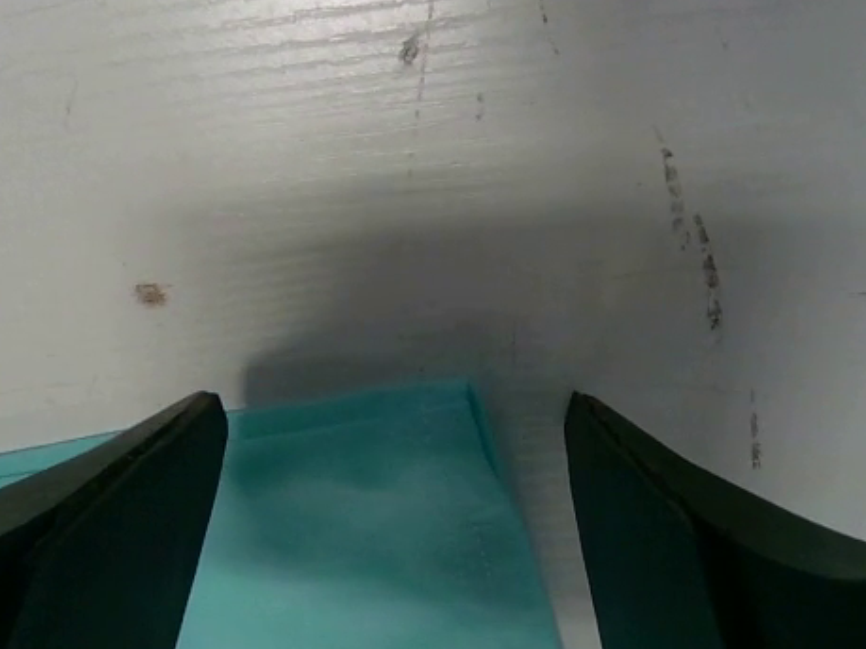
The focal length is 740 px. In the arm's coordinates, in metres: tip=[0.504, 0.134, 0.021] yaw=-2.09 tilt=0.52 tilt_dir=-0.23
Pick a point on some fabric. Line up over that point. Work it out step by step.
Fabric: at (368, 629)
Going straight down, the gripper lands at: (399, 398)
Error right in the image ≈ -0.008 m
Error up in the image ≈ -0.065 m
Image right, in the arm's axes = (cos(yaw), sin(yaw)) = (cos(-2.09), sin(-2.09)) = (-0.496, -0.868)
Image up, in the arm's axes = (-sin(yaw), cos(yaw)) = (0.868, -0.496)
Move = error right × image right + error up × image up = -0.008 × (-0.496, -0.868) + (-0.065) × (0.868, -0.496) = (-0.052, 0.039) m
Goal = tip + move = (0.504, 0.134) + (-0.052, 0.039) = (0.452, 0.173) m
Length of the move = √((-0.052)² + 0.039²) = 0.065 m
Lined up already (within 0.02 m)? 0.065 ≥ 0.02, so no
